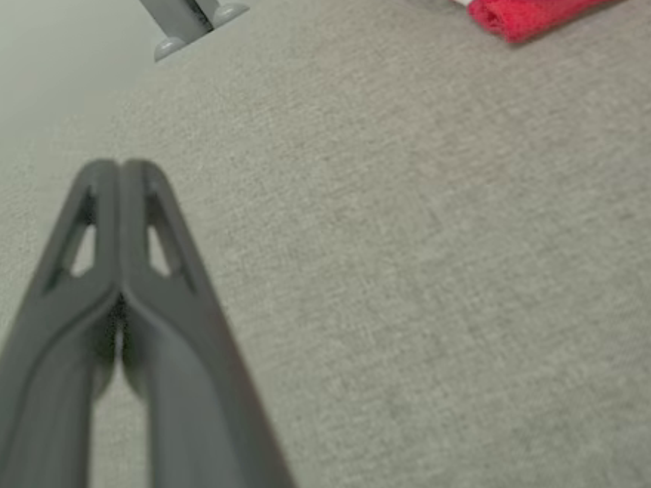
Query: Of the point at column 130, row 470 and the point at column 345, row 21, which has the smaller depth?
Result: the point at column 130, row 470
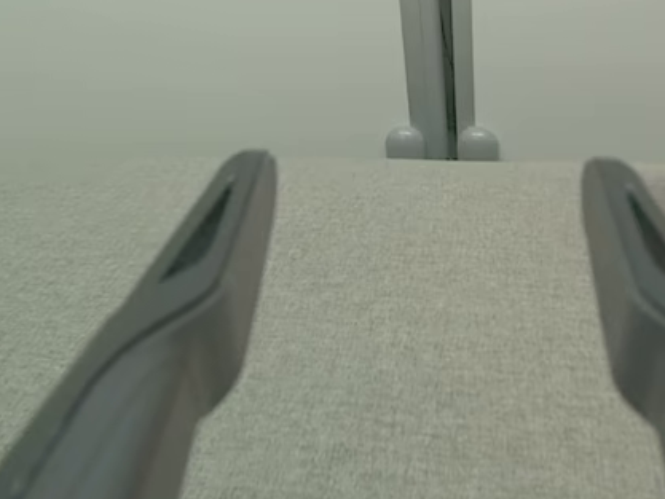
Query: Of the point at column 386, row 48 and the point at column 310, row 432, which has the smaller depth?
Result: the point at column 310, row 432
